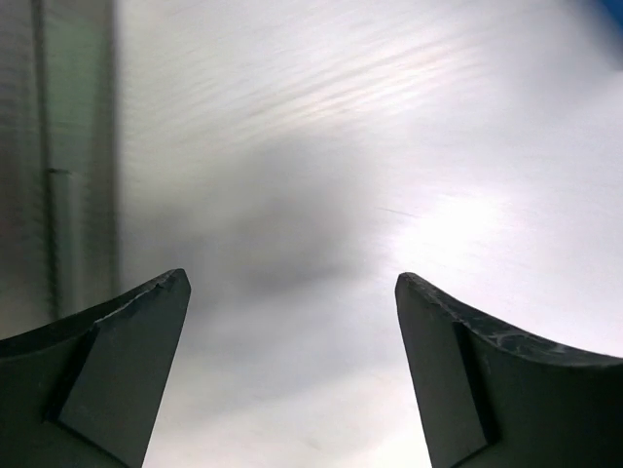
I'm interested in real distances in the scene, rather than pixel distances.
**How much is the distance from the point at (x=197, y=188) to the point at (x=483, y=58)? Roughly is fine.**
157 mm

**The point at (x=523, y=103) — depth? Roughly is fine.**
191 mm

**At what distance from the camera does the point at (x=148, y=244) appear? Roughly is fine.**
204 mm

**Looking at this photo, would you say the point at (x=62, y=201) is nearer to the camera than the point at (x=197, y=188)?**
yes

